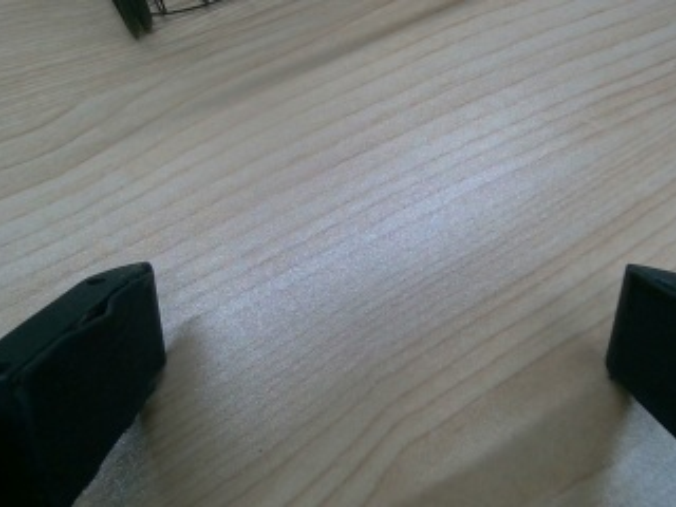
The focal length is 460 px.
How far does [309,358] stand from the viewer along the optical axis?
0.096 m

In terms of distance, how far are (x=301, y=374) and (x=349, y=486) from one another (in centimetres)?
2.3

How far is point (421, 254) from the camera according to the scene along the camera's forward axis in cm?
10.7

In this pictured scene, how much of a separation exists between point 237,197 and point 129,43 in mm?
68

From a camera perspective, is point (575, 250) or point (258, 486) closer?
point (258, 486)

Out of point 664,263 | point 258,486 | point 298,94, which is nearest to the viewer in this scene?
point 258,486

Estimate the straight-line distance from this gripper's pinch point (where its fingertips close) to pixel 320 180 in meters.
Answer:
0.030

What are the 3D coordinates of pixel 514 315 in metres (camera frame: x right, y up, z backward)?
(0.039, -0.014, -0.100)

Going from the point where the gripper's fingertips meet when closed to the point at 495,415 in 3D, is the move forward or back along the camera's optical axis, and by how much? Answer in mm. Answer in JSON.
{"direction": "back", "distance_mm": 22}

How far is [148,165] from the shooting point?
4.68 inches

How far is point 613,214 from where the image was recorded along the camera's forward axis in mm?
112

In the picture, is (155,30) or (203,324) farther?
(155,30)

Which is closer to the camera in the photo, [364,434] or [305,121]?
[364,434]

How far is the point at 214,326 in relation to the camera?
9.9cm

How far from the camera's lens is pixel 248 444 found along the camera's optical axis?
89 mm

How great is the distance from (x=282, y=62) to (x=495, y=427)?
11.2cm

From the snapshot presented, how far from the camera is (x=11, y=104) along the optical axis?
0.128 meters

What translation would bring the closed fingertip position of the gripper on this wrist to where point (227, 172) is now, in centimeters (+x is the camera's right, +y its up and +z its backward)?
(-3.8, 2.8, -0.4)

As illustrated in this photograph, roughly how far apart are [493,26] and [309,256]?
9.8cm

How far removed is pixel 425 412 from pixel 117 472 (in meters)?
0.060

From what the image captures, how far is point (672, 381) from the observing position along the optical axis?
0.072m

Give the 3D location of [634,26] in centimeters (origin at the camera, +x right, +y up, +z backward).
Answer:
(9.3, 7.1, -14.3)

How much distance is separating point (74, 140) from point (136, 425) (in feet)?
0.257

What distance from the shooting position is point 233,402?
0.092 meters

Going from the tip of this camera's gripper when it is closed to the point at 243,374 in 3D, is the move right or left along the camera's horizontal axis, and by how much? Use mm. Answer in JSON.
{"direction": "left", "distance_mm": 29}

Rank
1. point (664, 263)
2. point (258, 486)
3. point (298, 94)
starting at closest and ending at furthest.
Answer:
point (258, 486) < point (664, 263) < point (298, 94)

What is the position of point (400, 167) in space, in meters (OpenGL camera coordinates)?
(0.016, 0.022, -0.118)
